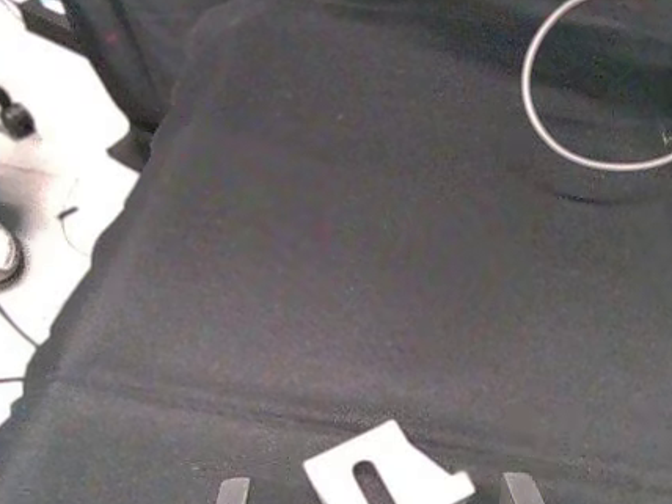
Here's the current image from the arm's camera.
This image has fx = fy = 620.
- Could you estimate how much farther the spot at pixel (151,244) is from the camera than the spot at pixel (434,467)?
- 6.7cm
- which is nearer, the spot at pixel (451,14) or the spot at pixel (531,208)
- the spot at pixel (531,208)
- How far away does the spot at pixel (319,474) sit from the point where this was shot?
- 19.9cm
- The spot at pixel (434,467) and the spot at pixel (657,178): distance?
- 19.1cm
